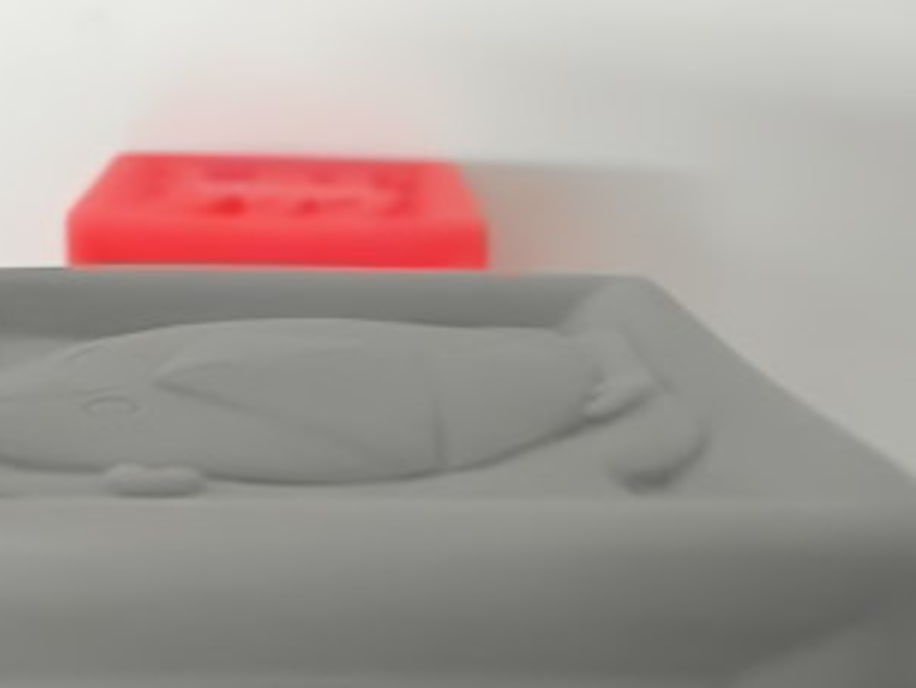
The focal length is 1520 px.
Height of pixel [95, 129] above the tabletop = 0cm
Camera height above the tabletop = 24cm
